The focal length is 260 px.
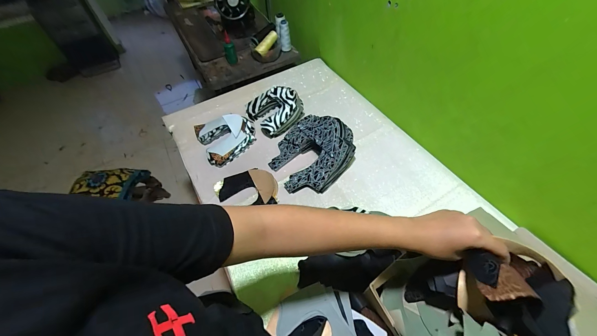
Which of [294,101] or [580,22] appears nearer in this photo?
[580,22]

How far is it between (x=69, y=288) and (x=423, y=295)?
461 millimetres

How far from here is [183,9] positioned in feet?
3.998

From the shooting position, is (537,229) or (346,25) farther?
(346,25)

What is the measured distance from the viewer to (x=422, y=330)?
402 mm

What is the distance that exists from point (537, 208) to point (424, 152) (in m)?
0.264

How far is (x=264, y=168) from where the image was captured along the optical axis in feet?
2.302

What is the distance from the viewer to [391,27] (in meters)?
0.648

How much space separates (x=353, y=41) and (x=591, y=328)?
33.60 inches

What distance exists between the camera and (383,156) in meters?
0.699

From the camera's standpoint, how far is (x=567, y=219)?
47.9 centimetres

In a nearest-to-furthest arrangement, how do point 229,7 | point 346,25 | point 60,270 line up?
1. point 60,270
2. point 346,25
3. point 229,7

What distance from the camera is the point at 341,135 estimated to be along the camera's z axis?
64.8cm

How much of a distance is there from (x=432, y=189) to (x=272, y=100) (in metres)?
0.519

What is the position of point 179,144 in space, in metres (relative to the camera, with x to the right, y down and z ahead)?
(-0.353, -0.068, 0.762)

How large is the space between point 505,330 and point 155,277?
15.67 inches

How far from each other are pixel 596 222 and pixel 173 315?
66.2cm

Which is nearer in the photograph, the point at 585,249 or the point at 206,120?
the point at 585,249

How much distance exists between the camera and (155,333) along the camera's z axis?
0.562 feet

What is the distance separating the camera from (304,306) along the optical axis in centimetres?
47.4

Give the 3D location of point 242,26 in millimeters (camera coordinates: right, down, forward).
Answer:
(-232, -585, 1061)

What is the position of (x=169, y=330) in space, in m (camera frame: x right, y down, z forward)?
(-0.090, 0.113, 0.178)

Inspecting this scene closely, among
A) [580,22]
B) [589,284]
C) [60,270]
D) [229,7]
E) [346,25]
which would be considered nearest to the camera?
[60,270]
